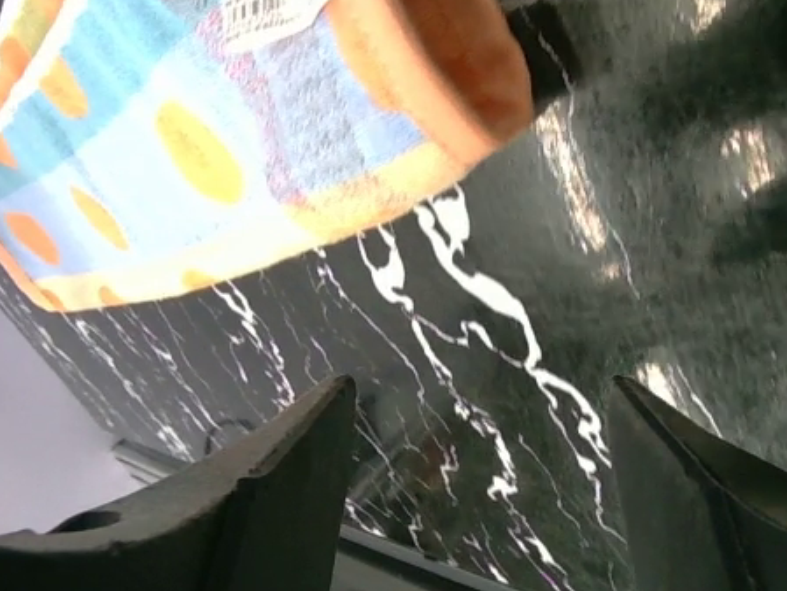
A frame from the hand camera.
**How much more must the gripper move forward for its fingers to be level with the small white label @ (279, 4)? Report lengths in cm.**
8.3

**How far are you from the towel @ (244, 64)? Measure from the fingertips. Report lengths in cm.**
12.0

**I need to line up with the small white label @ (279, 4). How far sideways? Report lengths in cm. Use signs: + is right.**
-4.9

